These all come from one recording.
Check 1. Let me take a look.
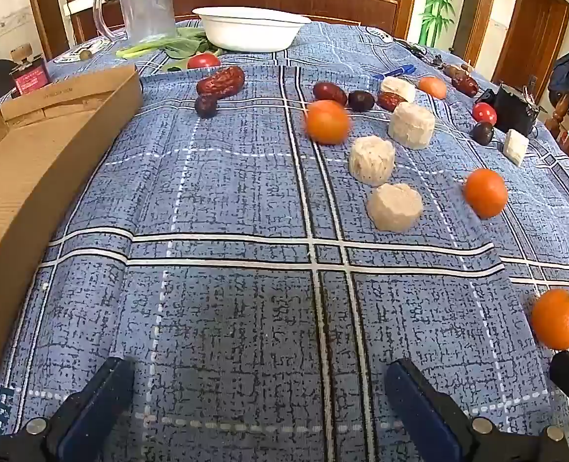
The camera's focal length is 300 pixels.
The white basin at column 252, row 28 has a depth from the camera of 0.296 metres.
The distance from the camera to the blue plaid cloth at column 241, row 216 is 0.155 metres.
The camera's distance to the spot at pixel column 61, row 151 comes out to 0.135 metres.
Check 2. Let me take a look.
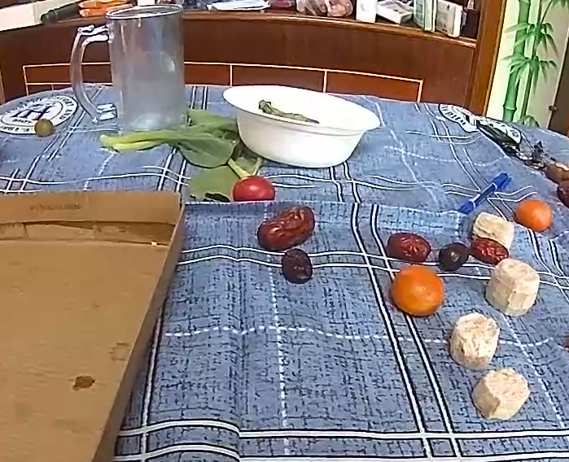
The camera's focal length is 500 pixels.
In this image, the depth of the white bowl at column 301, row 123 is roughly 0.426 metres.
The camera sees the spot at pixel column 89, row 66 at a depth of 1.101 metres.
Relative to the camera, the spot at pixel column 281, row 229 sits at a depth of 0.349 metres.
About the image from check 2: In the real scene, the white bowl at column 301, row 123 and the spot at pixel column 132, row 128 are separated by 0.204 metres, point to point.
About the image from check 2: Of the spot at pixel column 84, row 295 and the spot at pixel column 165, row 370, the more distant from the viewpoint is the spot at pixel column 84, row 295.
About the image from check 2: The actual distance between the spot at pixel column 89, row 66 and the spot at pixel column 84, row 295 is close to 0.977 metres.
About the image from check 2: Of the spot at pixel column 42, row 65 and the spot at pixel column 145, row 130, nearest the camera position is the spot at pixel column 145, row 130.
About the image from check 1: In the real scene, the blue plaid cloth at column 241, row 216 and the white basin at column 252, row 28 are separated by 0.271 metres, point to point.
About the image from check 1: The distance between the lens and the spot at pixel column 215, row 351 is 0.110 metres.
